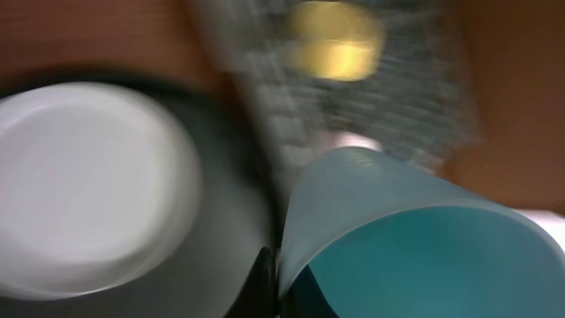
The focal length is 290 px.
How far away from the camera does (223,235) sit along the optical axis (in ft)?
1.165

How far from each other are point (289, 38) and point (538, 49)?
52.3cm

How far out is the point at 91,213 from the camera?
0.268 metres

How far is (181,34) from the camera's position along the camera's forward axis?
0.341 m

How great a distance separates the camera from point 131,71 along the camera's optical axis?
0.989ft

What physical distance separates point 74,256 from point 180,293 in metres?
0.114

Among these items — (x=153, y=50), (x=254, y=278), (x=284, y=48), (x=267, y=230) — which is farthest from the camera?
(x=267, y=230)

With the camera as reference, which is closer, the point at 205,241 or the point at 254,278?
the point at 254,278

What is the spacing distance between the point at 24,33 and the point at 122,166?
0.461 feet

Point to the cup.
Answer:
(415, 238)

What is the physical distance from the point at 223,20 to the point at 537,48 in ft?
1.969

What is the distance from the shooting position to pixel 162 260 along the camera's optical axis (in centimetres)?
30.8

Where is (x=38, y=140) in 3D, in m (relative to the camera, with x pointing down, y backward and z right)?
(-0.016, -0.247, -0.213)

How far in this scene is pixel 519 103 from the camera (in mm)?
608

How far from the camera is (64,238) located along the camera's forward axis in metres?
0.254

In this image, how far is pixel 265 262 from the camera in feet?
0.261

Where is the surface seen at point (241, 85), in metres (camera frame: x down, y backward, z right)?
(-0.100, -0.388, -0.056)

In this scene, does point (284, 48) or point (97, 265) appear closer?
point (97, 265)
